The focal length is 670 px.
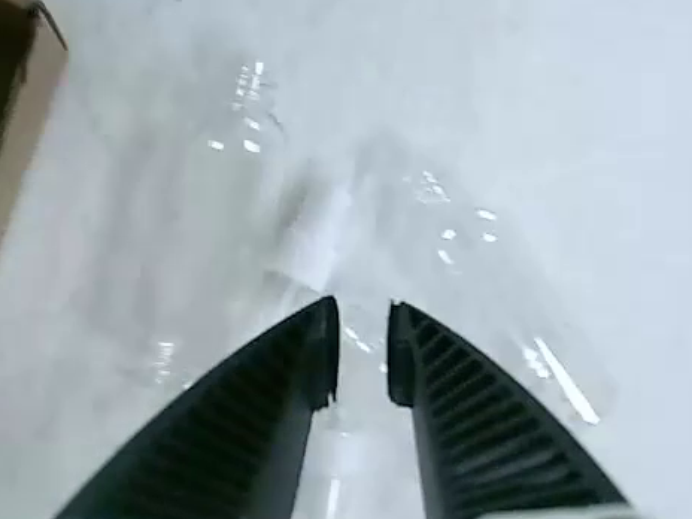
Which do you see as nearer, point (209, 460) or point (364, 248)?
point (209, 460)

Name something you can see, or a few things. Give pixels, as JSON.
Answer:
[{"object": "box", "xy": [8, 91]}]

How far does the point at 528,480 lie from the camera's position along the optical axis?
3.54 inches

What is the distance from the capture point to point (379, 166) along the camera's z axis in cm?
26.2

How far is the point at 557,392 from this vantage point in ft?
0.894

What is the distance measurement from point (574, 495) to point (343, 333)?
172mm

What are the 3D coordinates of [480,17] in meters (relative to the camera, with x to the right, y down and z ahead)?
(0.056, -0.100, 0.274)

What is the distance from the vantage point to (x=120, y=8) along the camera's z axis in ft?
0.803

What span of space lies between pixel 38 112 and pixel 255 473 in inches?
6.78

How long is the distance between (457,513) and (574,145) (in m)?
0.225

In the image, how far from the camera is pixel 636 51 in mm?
289

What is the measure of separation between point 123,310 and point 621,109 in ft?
0.718

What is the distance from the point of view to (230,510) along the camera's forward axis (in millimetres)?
88

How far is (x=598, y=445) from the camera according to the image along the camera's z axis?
0.904 feet

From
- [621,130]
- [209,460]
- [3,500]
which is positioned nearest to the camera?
[209,460]

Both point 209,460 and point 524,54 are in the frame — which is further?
point 524,54

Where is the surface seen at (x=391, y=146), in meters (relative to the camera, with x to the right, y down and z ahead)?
(0.018, -0.044, 0.263)

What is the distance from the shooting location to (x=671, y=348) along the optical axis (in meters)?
0.285
